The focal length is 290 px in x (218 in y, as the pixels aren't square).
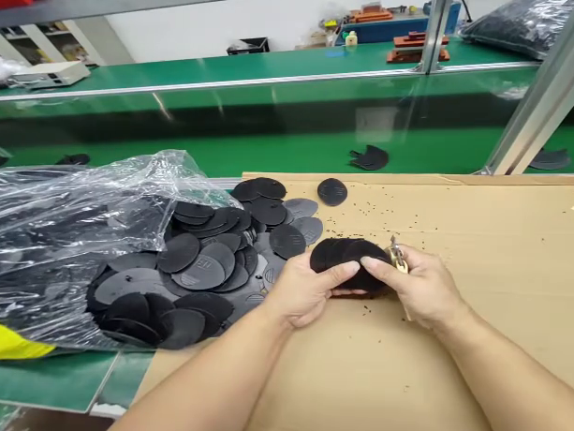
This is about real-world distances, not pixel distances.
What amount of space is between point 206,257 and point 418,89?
95.7cm

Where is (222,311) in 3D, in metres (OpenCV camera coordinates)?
(-0.075, 0.147, 0.379)

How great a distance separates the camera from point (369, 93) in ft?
4.969

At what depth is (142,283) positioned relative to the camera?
0.394 metres

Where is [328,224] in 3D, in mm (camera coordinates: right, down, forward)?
(65, 17, 466)

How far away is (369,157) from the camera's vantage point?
1.818 feet

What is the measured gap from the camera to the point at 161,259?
40.4 cm

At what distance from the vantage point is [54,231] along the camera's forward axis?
14.68 inches

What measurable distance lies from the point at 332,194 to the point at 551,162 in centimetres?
38.5

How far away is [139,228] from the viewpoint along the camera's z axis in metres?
0.409

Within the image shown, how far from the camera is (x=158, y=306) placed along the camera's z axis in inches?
14.65

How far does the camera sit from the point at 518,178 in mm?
440

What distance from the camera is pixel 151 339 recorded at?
0.355 m

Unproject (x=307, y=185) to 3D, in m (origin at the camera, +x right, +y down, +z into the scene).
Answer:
(0.037, -0.073, 0.523)

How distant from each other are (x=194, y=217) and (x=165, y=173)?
0.100 m
